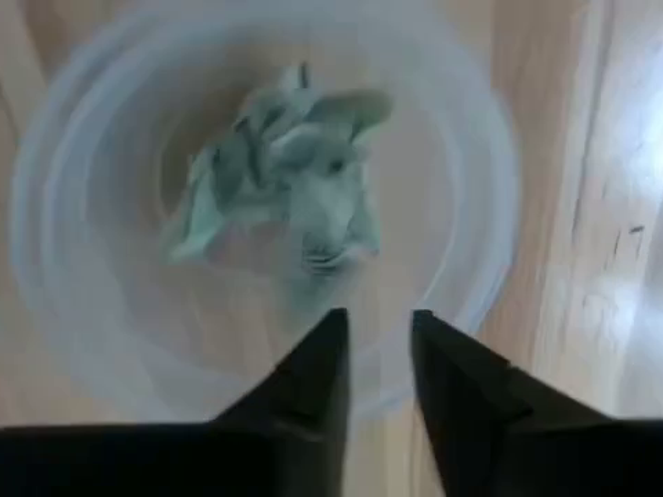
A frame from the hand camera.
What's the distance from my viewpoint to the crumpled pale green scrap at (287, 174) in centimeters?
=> 14.2 centimeters
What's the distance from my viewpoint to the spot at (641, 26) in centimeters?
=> 15.4 centimeters
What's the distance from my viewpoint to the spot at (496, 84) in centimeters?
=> 14.9 centimeters
